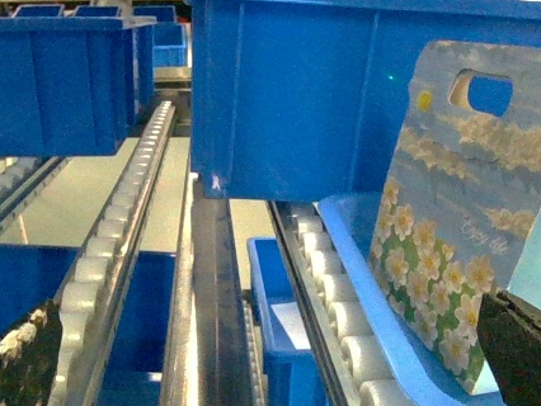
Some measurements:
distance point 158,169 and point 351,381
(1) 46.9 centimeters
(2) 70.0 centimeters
(1)
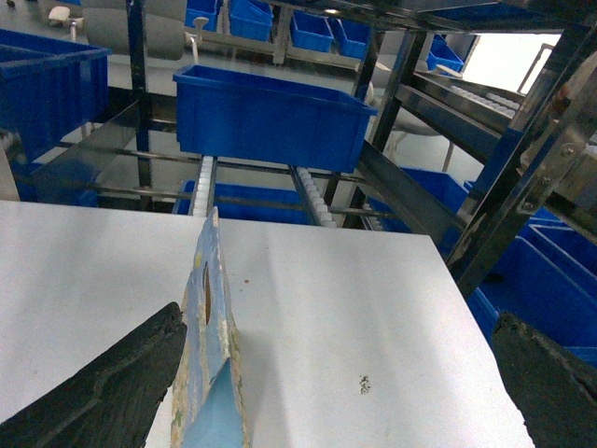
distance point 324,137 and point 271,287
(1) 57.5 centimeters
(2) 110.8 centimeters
(1)
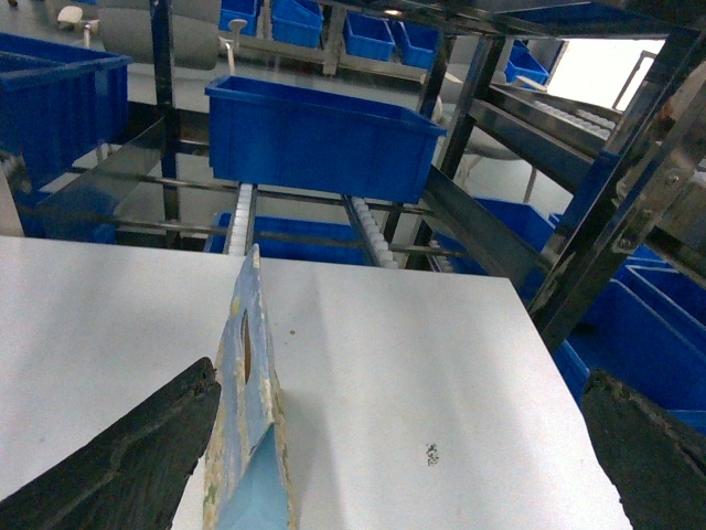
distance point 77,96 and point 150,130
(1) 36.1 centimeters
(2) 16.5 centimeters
(2)
